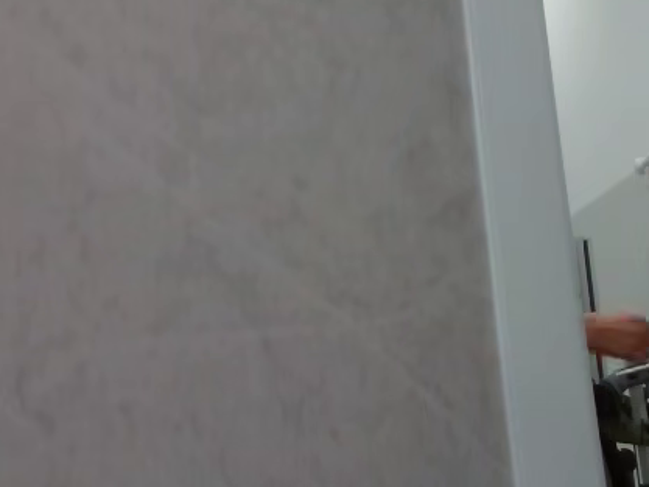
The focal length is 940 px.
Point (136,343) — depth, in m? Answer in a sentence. From where the picture was taken, point (136,343) is about 0.599 metres away.
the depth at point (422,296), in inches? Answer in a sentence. The distance from the camera to point (422,296) is 25.0 inches.
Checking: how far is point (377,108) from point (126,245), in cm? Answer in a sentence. Going straight from point (377,108) to point (126,245) covers 19.7 centimetres.
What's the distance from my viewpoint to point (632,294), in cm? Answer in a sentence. Point (632,294) is at a depth of 370.6 centimetres.
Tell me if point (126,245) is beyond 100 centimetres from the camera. No.
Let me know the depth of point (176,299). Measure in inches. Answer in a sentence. Relative to the camera, point (176,299) sits at a depth of 24.0 inches.
